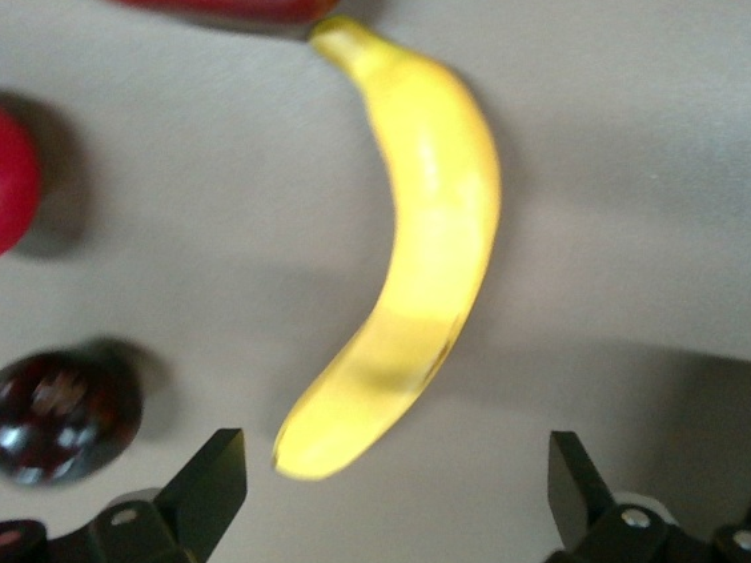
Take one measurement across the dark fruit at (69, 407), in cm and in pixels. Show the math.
Real span ~ 5.4 cm
Edge pixels: (69, 353), (69, 482)
Apparent span = 482 - 353 = 129 px
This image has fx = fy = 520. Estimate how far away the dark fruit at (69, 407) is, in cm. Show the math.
Depth = focal length * real span / apparent span = 520 * 5.4 / 129 = 21.8 cm
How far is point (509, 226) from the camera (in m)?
0.213
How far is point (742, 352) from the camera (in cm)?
21.5
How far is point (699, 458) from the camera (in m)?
0.231
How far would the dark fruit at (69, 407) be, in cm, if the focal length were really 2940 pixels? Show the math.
Depth = focal length * real span / apparent span = 2940 * 5.4 / 129 = 123.1 cm
